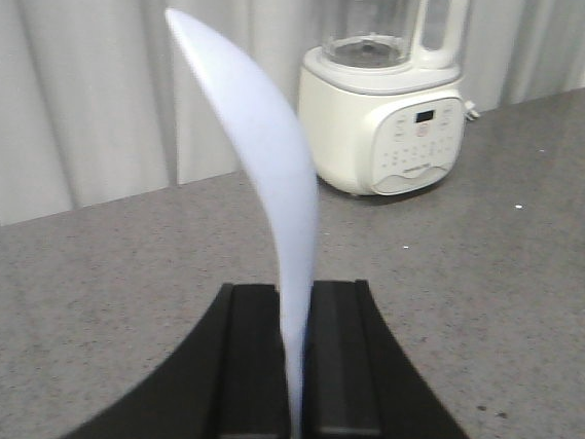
Query: Compute the depth of the tabletop at pixel (511,271) in camera coordinates.
Result: roughly 60.2 cm
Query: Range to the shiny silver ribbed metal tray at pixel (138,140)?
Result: not in this picture
